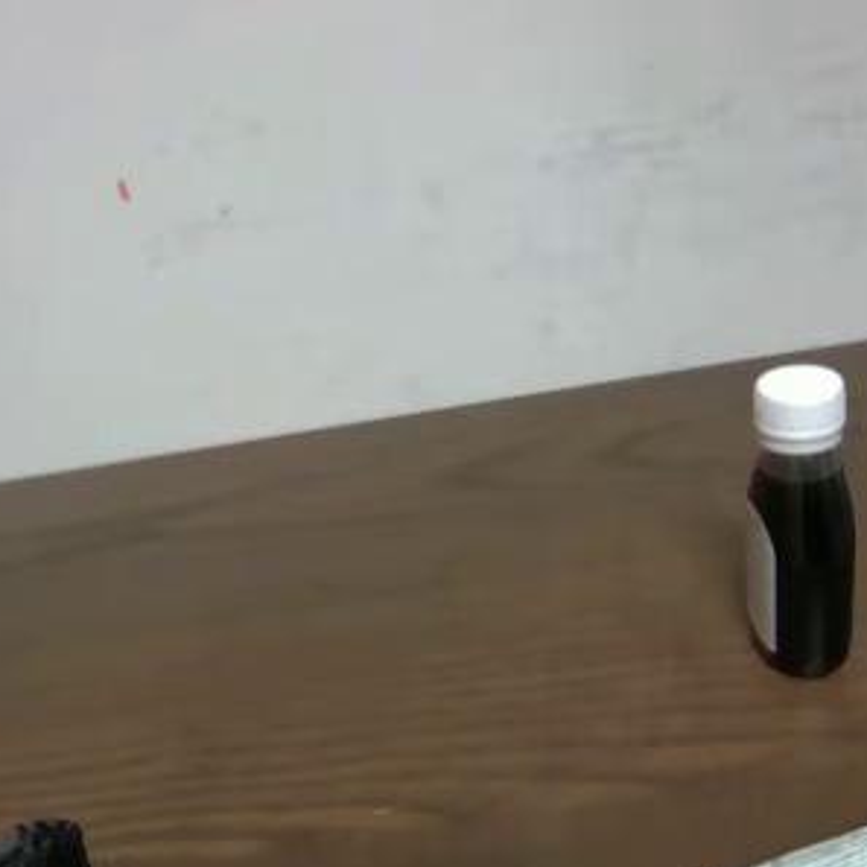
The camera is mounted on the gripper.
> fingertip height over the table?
To bring its tips level with the table, the hand must descend 17.3 cm.
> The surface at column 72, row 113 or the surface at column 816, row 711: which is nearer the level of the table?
Of the surface at column 72, row 113 and the surface at column 816, row 711, the surface at column 816, row 711 is lower.
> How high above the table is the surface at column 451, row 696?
The surface at column 451, row 696 is 0.0 cm above the table.
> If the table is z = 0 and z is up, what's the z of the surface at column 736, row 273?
Relative to the table, the height of the surface at column 736, row 273 is 5.9 cm.
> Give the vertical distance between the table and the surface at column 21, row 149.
The surface at column 21, row 149 is 19.6 cm above the table.
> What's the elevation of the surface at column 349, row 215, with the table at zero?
Relative to the table, the height of the surface at column 349, row 215 is 13.1 cm.
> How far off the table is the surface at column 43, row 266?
The surface at column 43, row 266 is 13.2 cm above the table.
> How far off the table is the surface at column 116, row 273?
Measured up from the table, the surface at column 116, row 273 is at 12.0 cm.
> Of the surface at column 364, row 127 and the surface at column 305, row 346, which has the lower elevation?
The one that's lower is the surface at column 305, row 346.
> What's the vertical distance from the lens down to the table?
The camera is 25.1 cm above the table.
